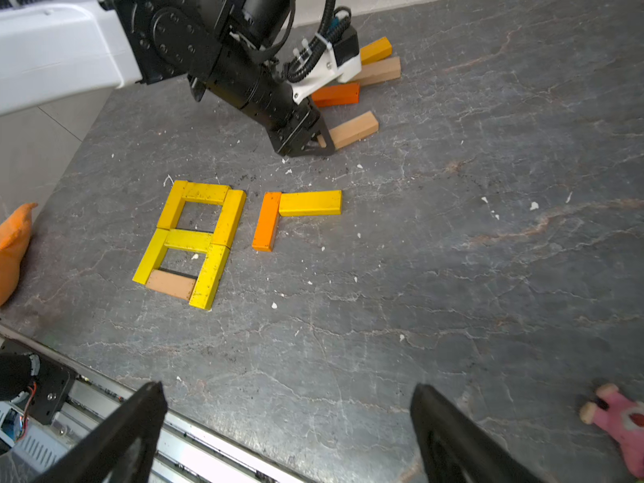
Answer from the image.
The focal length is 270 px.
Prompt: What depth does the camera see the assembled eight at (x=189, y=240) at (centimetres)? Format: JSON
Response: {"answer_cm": 40.7}

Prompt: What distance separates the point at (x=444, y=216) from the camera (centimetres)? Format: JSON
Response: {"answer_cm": 35.6}

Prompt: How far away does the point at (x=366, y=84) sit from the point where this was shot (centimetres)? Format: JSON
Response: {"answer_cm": 47.0}

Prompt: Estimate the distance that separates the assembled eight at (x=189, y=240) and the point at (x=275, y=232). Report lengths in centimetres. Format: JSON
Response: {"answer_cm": 14.2}

